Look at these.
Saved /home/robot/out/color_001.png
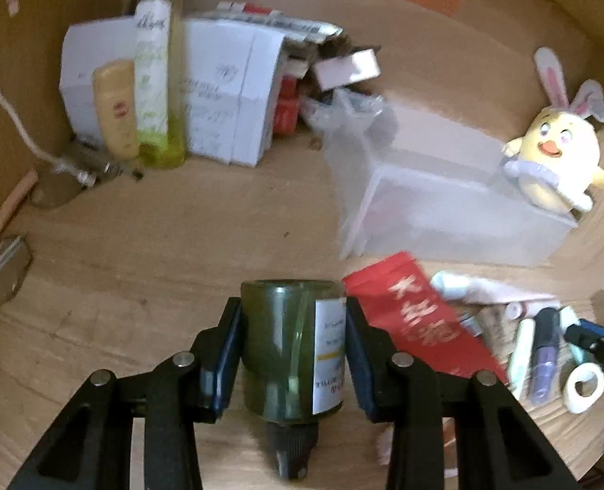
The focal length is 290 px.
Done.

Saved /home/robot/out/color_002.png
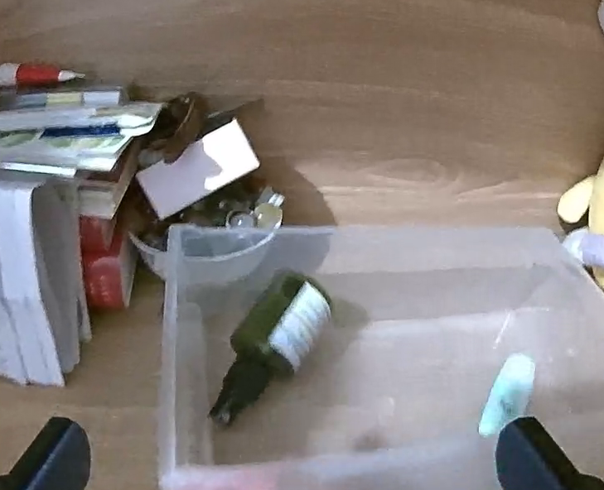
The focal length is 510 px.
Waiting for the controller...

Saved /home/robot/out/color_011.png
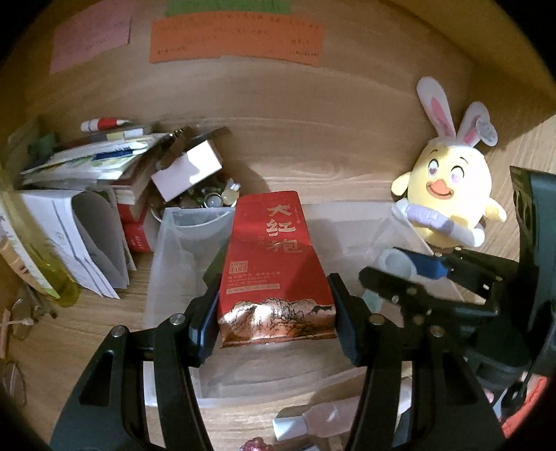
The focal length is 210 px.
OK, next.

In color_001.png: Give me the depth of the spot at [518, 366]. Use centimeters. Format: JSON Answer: {"estimate_cm": 14.9}
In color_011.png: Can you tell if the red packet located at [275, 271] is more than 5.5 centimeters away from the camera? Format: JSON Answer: {"estimate": true}
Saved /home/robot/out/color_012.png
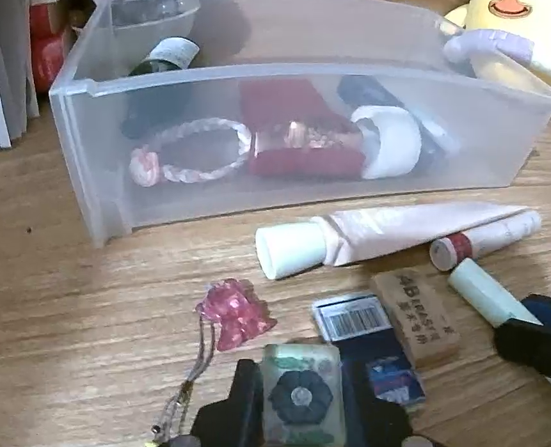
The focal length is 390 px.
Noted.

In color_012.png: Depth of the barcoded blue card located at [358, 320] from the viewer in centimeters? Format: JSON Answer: {"estimate_cm": 14.1}
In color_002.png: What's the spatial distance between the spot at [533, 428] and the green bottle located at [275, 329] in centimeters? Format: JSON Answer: {"estimate_cm": 18.4}
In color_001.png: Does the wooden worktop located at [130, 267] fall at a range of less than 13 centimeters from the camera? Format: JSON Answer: {"estimate": false}
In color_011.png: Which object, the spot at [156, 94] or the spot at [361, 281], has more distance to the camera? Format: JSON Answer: {"estimate": "spot at [156, 94]"}
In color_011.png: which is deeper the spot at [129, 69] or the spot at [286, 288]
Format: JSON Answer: {"estimate": "spot at [129, 69]"}
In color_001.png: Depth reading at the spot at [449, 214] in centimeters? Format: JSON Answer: {"estimate_cm": 18.4}
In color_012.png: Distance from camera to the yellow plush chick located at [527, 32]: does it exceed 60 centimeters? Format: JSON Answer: {"estimate": false}
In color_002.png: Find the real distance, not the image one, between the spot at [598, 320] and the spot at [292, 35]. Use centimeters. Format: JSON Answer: {"estimate_cm": 28.2}
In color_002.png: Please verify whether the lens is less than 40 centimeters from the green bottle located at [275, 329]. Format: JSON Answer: {"estimate": true}
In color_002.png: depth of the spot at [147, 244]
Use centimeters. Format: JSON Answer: {"estimate_cm": 32.1}
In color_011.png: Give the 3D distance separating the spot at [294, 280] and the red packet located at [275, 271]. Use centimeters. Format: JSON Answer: {"estimate_cm": 1.2}
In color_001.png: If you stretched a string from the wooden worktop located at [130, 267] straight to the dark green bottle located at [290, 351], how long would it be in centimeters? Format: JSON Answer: {"estimate_cm": 13.9}
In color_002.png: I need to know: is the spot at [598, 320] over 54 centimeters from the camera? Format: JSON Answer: {"estimate": false}
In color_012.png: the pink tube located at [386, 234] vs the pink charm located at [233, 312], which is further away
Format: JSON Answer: {"estimate": "pink tube"}
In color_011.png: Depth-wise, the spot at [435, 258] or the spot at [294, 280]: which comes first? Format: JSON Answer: {"estimate": "spot at [294, 280]"}
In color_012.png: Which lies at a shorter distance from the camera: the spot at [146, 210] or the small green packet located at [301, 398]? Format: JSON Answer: {"estimate": "small green packet located at [301, 398]"}
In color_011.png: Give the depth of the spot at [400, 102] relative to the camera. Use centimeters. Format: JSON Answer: {"estimate_cm": 25.2}
